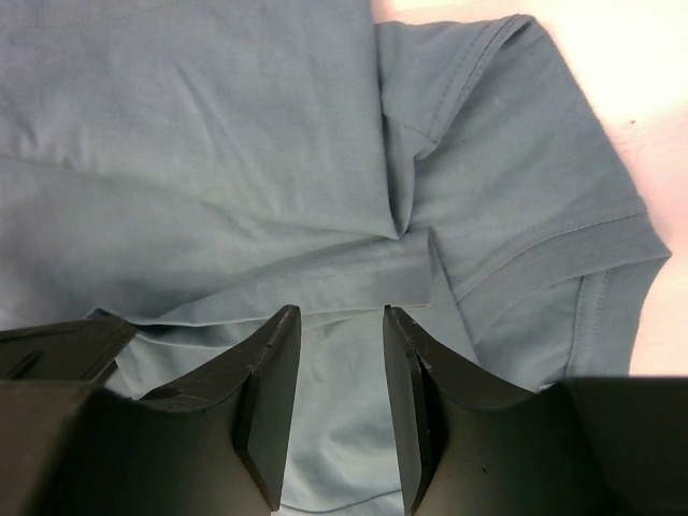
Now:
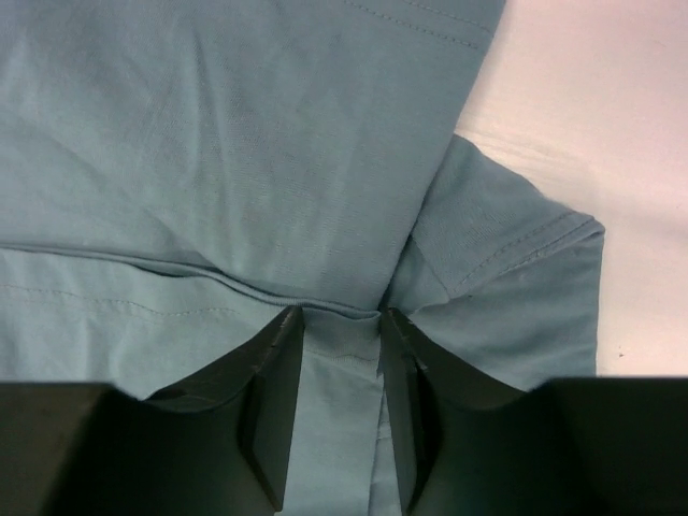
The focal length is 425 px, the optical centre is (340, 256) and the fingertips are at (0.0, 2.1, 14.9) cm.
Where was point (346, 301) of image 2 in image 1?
[364, 191]
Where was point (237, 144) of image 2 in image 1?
[232, 118]
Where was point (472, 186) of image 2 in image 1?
[405, 48]
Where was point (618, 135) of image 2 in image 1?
out of view
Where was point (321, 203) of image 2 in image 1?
[310, 129]
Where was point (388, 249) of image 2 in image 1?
[370, 133]
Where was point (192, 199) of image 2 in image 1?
[221, 172]
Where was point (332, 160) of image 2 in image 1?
[301, 94]
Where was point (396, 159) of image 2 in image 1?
[342, 65]
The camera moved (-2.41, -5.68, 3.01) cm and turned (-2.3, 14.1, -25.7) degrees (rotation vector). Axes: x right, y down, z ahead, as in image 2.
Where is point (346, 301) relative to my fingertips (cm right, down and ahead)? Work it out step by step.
In image 1: (364, 191)
Lens distortion: small
Corrected for the turn = (364, 191) rotated by (2.3, -14.1, 25.7) degrees = (292, 167)
Disparity in y = 167 - 301 = -134 px
Pixels from centre = 167 - 256 = -89 px
Depth = (focal length * move down - pixels from centre * move ahead) / disparity = (425 * (-5.68) - (-89) * 3.01) / (-134) = (-2414 - (-267.89)) / (-134) = -2146.11 / (-134) = 16.0 cm
Right of the camera = (x - centre x) * depth / focal length = (346 - 340) * 16.0 / 425 = 0.2 cm
Down from the camera = (y - centre y) * depth / focal length = (301 - 256) * 16.0 / 425 = 1.7 cm
Offset = (right, down, depth) - fingertips = (0.2, 1.7, 16.0) - (0.0, 2.1, 14.9) = (0.2, -0.4, 1.1) cm
Is that point where the fingertips would close? maybe
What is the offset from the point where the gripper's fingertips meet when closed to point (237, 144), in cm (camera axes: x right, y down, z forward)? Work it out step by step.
In image 1: (232, 118)
Lens distortion: small
Corrected for the turn = (232, 118) rotated by (2.3, -14.1, 25.7) degrees = (197, 27)
Disparity in y = 27 - 144 = -117 px
Pixels from centre = 27 - 256 = -229 px
Depth = (focal length * move down - pixels from centre * move ahead) / disparity = (425 * (-5.68) - (-229) * 3.01) / (-117) = (-2414 - (-689.29)) / (-117) = -1724.71 / (-117) = 14.7 cm
Right of the camera = (x - centre x) * depth / focal length = (237 - 340) * 14.7 / 425 = -3.6 cm
Down from the camera = (y - centre y) * depth / focal length = (144 - 256) * 14.7 / 425 = -3.9 cm
Offset = (right, down, depth) - fingertips = (-3.6, -3.9, 14.7) - (0.0, 2.1, 14.9) = (-3.6, -6.0, -0.2) cm
Is that point where the fingertips would close? no
